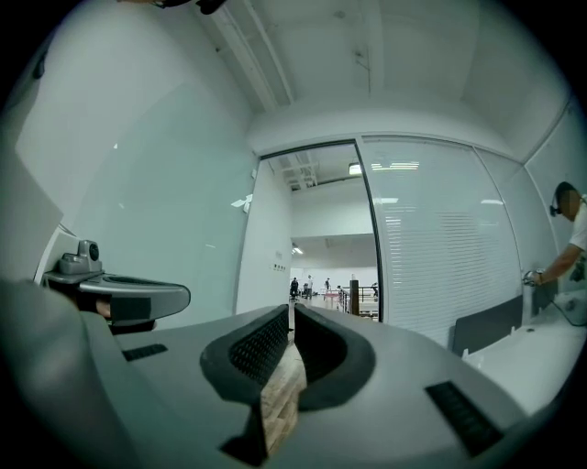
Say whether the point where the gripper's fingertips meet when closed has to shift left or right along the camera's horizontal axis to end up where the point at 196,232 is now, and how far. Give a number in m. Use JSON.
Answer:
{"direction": "left", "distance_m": 0.737}

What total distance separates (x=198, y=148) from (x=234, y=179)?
440 mm

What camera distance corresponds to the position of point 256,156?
126.7 centimetres

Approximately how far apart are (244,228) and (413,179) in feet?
4.125

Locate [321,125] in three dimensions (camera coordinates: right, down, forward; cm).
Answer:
(27.2, -103.1, 107.9)

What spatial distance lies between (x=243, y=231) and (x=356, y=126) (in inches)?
51.33

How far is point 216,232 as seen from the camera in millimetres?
1073

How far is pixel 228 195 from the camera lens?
1.192m

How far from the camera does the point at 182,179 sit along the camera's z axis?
2.808ft

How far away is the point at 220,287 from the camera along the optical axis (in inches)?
38.16

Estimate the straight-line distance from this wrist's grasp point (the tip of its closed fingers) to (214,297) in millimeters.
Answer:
1124

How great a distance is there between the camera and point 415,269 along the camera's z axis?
0.578 metres

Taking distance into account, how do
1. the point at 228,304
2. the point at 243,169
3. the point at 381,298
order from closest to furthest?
the point at 381,298
the point at 228,304
the point at 243,169

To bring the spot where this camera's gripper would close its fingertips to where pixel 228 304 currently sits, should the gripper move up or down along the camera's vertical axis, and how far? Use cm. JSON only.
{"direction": "down", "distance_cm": 46.9}

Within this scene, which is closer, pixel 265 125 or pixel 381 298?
pixel 381 298

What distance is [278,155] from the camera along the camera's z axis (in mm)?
1173

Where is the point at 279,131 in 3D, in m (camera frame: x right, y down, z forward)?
(-0.136, -1.097, 1.243)

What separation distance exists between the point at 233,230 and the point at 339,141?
3.703 ft

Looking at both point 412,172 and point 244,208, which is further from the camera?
point 244,208

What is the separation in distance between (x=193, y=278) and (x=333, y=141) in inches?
61.12

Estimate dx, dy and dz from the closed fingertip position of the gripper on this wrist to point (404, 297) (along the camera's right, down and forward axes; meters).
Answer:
(0.581, 0.261, 0.458)

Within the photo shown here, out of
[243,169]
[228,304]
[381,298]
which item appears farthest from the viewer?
[243,169]

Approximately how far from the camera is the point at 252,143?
132.2 centimetres

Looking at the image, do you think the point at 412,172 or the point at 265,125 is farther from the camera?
the point at 265,125

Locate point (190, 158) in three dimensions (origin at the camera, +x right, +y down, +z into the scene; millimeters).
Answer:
(-840, -646, 900)

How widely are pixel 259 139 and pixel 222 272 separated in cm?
138.1

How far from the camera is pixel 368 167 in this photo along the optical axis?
81.4 cm
